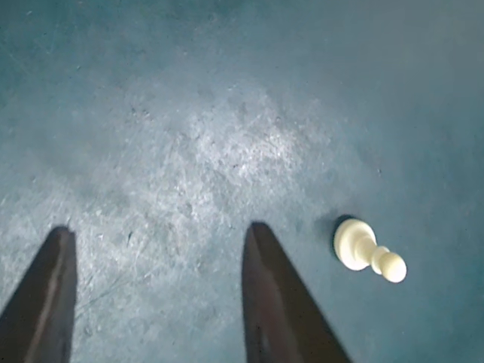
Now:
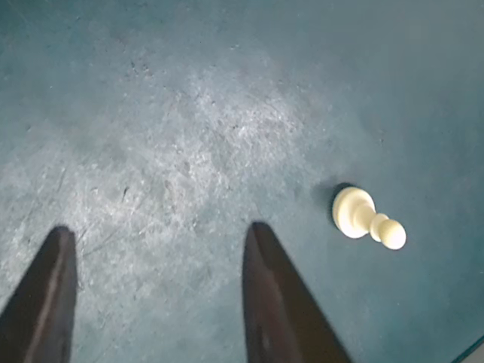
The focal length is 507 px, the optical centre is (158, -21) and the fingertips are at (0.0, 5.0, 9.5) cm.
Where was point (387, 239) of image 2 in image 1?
[389, 272]
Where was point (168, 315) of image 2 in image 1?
[175, 356]
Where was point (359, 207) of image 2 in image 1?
[360, 239]
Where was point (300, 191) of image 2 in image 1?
[301, 226]
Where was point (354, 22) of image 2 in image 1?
[349, 56]
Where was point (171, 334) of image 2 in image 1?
out of view
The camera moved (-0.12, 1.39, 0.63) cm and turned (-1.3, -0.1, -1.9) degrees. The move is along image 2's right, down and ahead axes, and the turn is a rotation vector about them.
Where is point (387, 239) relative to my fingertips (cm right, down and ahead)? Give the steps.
Same point in image 1: (389, 272)
Lens distortion: small
Corrected for the turn = (389, 272) rotated by (1.3, 0.1, 1.9) degrees = (378, 264)
Parallax in y = 264 - 239 = 25 px
Pixels from centre = 264 - (-21) = 285 px
Depth = (focal length * move down - pixels from centre * move ahead) / parallax = (507 * 1.39 - 285 * 0.63) / 25 = (704.73 - 179.55) / 25 = 525.18 / 25 = 21.0 cm
Right of the camera: about 9.5 cm
Down from the camera: about 10.1 cm
From the fingertips = (right, down, depth) - fingertips = (9.5, 10.1, 21.0) - (0.0, 5.0, 9.5) = (9.5, 5.1, 11.5) cm
Between the fingers? no
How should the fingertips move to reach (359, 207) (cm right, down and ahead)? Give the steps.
Same point in image 1: (360, 239)
Lens distortion: small
Corrected for the turn = (360, 239) rotated by (1.3, 0.1, 1.9) degrees = (350, 231)
Parallax in y = 231 - 207 = 24 px
Pixels from centre = 231 - (-21) = 252 px
Depth = (focal length * move down - pixels from centre * move ahead) / parallax = (507 * 1.39 - 252 * 0.63) / 24 = (704.73 - 158.76) / 24 = 545.97 / 24 = 22.7 cm
Right of the camera: about 9.1 cm
Down from the camera: about 9.6 cm
From the fingertips = (right, down, depth) - fingertips = (9.1, 9.6, 22.7) - (0.0, 5.0, 9.5) = (9.1, 4.6, 13.2) cm
Between the fingers? no
